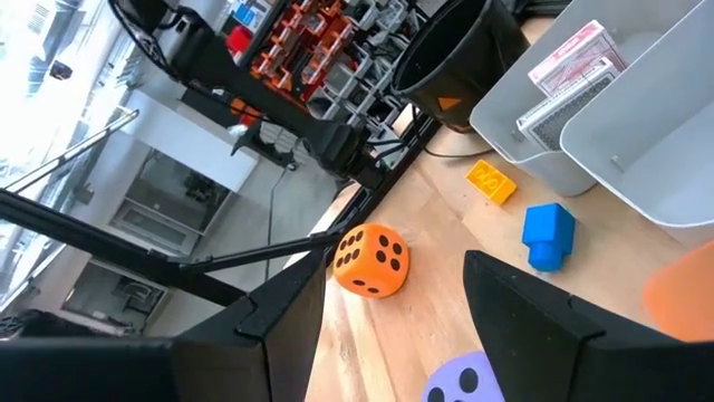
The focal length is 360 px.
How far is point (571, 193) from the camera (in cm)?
34.8
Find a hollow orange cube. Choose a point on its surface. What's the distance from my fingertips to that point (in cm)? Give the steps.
Where the fingertips would meet: at (393, 264), depth ≈ 10.9 cm
Hollow orange cube: at (370, 262), depth ≈ 46.8 cm
Forward = object depth - fingertip depth = 46.8 - 10.9 = 35.9 cm
Right of the fingertips ≈ 0.5 cm
Down from the fingertips ≈ 5.9 cm
Straight-line distance = √(forward² + right² + down²) = √(35.9² + 0.5² + 5.9²) = 36.4 cm
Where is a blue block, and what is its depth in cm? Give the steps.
Location: (549, 225)
Edges: (544, 270), (551, 205)
Span in pixels = √((551 - 544)² + (270 - 205)²) = 65 px
Physical span ≈ 6.0 cm
Depth = focal length · physical span / span in pixels = 360 · 6.0 / 65 = 33.2 cm
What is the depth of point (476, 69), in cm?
42.5
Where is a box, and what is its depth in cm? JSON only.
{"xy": [588, 46], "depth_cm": 31.2}
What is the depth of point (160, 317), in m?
5.206
